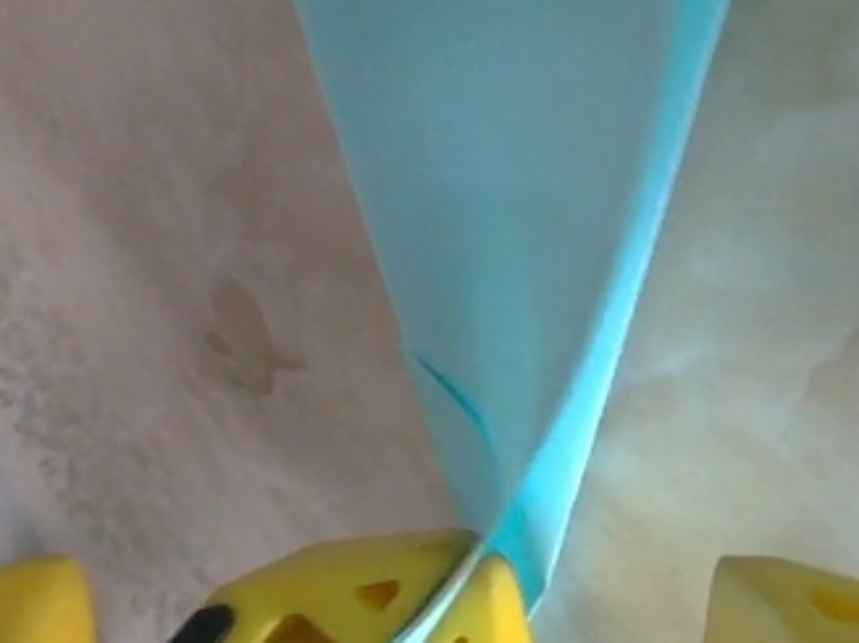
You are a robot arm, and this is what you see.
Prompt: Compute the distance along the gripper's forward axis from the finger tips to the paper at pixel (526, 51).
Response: Around 4.6 centimetres

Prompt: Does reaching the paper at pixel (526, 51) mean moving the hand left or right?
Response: Right

